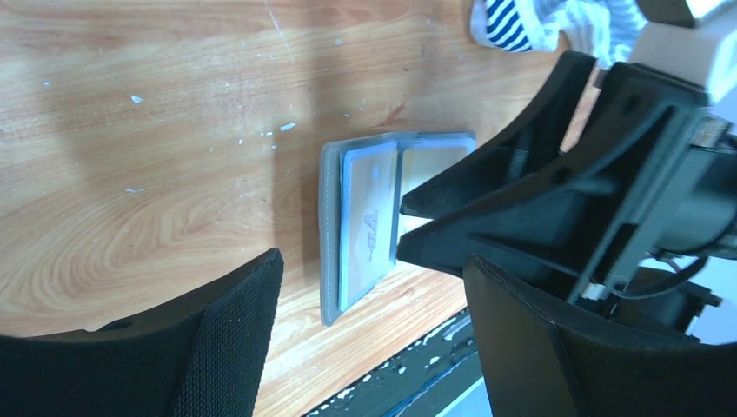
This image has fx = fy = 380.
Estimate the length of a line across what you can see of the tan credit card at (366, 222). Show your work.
Real size ≈ 9.3 cm
Edges: (363, 295), (370, 147)
Apparent size = √((370 − 363)² + (295 − 147)²) = 148 px
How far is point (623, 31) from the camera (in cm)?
32.8
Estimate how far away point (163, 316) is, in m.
0.08
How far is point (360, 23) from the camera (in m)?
0.21
